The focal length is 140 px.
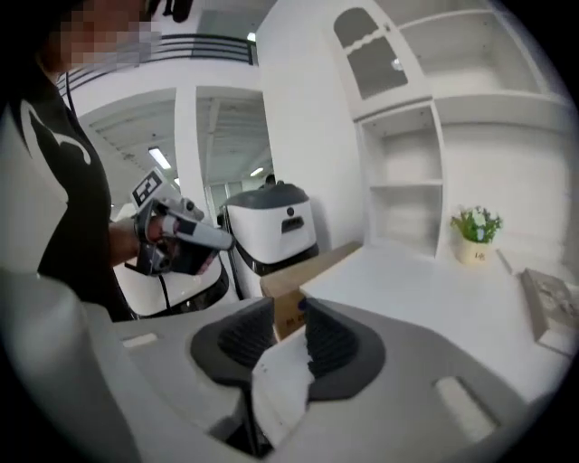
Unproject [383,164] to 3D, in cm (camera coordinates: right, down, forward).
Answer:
(44.3, -31.8, 54.0)

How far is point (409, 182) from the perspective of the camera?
35.2 centimetres

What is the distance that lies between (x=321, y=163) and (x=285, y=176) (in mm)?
508

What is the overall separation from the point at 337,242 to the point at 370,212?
21.05 inches

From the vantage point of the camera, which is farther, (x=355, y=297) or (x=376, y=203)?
(x=376, y=203)

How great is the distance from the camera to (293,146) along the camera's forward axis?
3.665ft

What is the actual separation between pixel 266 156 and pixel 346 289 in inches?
182.98

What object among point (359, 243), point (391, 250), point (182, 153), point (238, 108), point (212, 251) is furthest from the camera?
point (238, 108)

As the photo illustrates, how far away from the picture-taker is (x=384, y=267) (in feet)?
1.252

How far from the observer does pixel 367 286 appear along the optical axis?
1.065 feet

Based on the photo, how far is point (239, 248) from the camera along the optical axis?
0.750 meters

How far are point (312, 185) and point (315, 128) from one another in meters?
0.443

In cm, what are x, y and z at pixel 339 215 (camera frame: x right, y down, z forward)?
(35.3, -10.8, 93.6)

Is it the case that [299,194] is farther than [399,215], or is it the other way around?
[299,194]

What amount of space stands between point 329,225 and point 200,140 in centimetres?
294.8

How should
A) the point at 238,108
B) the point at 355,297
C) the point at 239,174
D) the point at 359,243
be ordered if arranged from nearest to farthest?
the point at 355,297, the point at 359,243, the point at 238,108, the point at 239,174

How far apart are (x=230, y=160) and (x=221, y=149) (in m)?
0.843

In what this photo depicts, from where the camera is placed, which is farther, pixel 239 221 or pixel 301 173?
pixel 301 173

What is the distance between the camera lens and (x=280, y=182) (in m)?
0.771

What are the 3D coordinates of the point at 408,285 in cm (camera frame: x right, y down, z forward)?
(31.3, 14.4, 28.0)

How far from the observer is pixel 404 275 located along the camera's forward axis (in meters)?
0.319

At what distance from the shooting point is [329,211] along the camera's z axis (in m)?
1.000

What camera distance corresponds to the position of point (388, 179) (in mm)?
578
